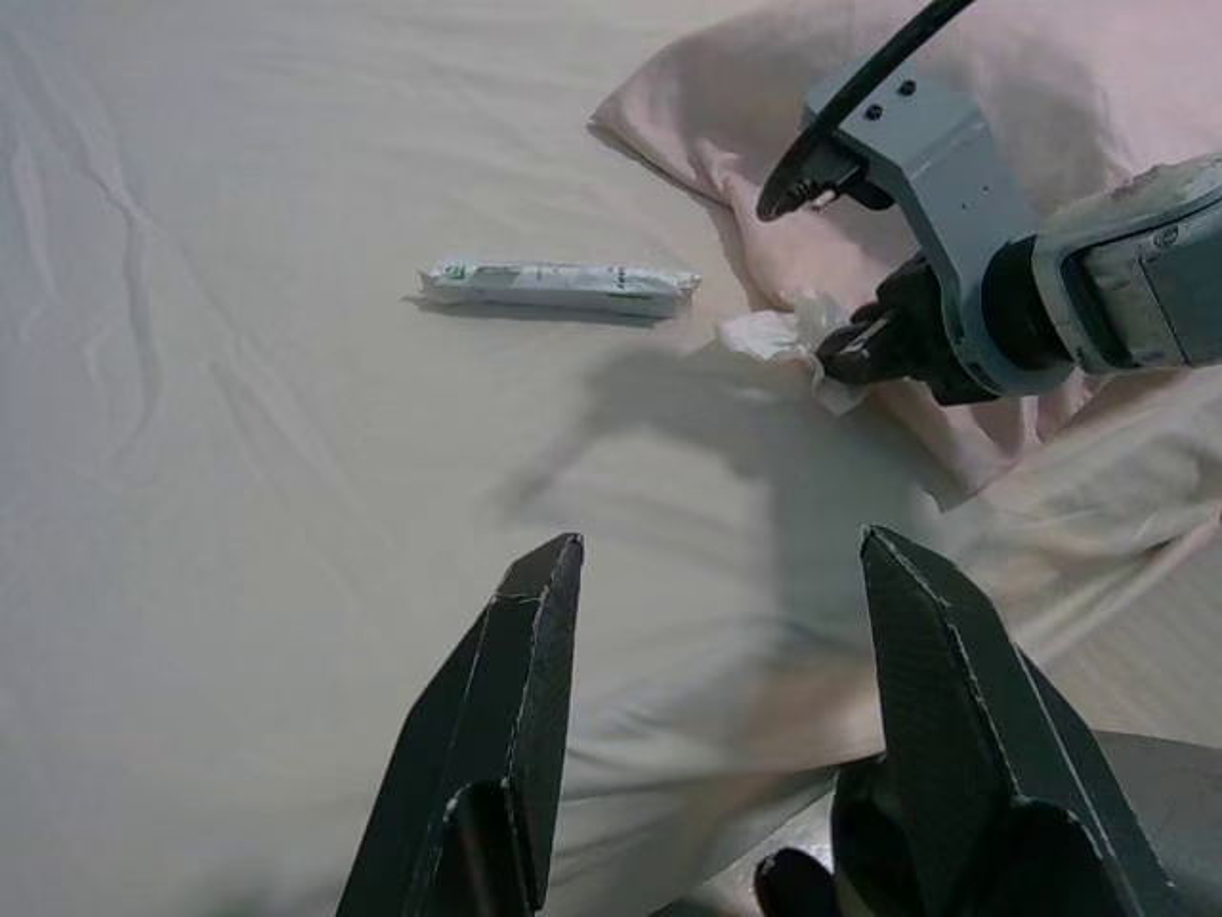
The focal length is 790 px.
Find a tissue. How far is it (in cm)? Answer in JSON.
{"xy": [774, 335], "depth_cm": 38.5}
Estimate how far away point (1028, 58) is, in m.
0.385
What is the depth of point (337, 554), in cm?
29.3
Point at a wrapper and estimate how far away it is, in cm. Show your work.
Pixel: (556, 287)
Opposite edges: (420, 281), (691, 295)
Span in the image = √((691 − 420)² + (295 − 281)²) = 271 px
Real span ≈ 14.1 cm
Distance from the camera = focal length × real span ÷ span in the image = 790 × 14.1 ÷ 271 = 41.1 cm
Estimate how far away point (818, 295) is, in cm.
40.7
